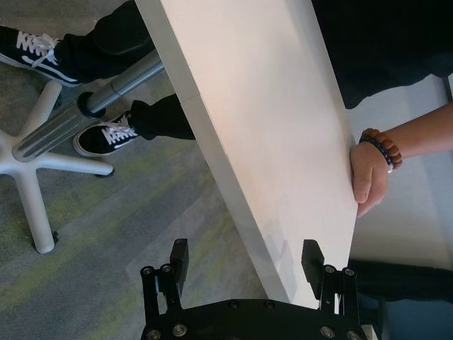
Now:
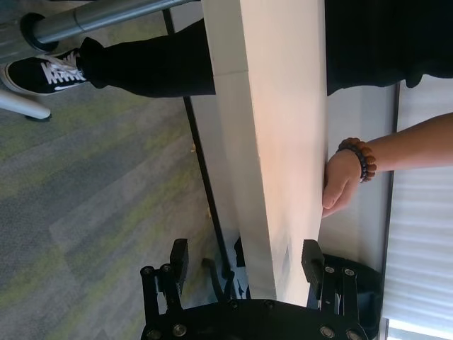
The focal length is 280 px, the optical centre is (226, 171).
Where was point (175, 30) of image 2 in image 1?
hidden
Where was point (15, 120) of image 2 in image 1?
[88, 180]
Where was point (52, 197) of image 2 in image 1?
[124, 240]
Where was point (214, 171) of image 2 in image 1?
hidden
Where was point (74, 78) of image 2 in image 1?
[128, 136]
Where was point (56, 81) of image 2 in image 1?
[114, 141]
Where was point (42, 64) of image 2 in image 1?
[102, 129]
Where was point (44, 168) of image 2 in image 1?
[115, 216]
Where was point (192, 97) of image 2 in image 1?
hidden
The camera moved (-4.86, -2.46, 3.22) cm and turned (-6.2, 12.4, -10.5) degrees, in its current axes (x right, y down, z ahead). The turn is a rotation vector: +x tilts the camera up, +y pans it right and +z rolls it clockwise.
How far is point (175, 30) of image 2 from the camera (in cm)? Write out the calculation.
Same point in image 1: hidden, so can't triangulate
Estimated depth ≈ 135.0 cm
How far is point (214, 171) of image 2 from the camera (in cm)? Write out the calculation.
Same point in image 1: hidden, so can't triangulate
Estimated depth ≈ 163.9 cm
